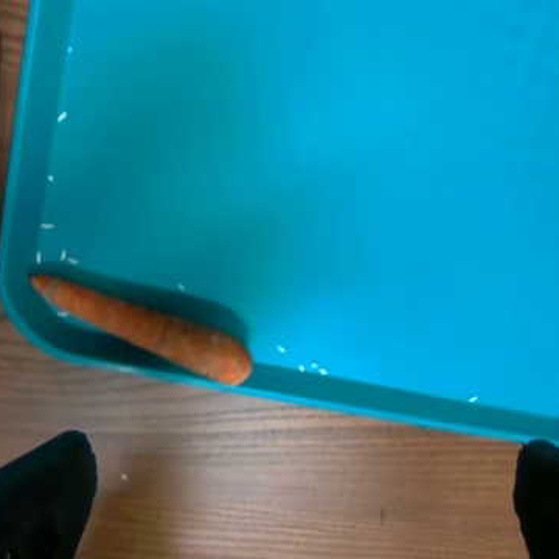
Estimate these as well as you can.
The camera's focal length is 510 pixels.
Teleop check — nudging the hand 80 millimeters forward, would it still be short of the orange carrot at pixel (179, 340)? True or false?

true

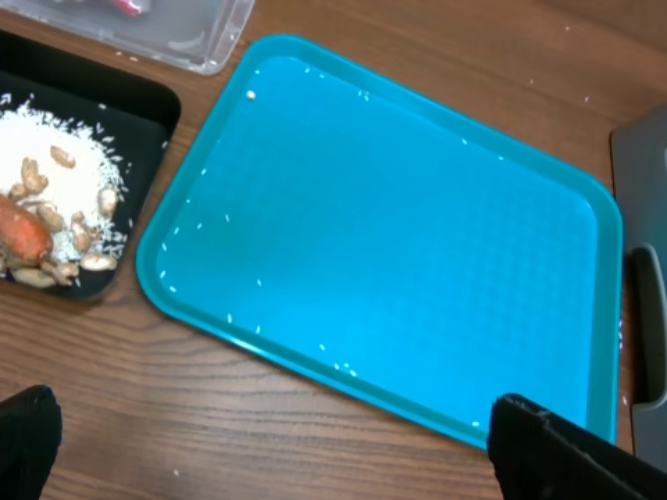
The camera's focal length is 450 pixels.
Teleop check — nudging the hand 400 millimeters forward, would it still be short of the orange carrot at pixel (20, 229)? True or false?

false

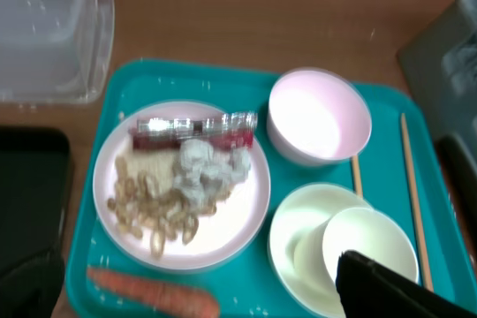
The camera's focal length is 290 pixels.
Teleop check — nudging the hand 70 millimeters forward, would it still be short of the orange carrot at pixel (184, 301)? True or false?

true

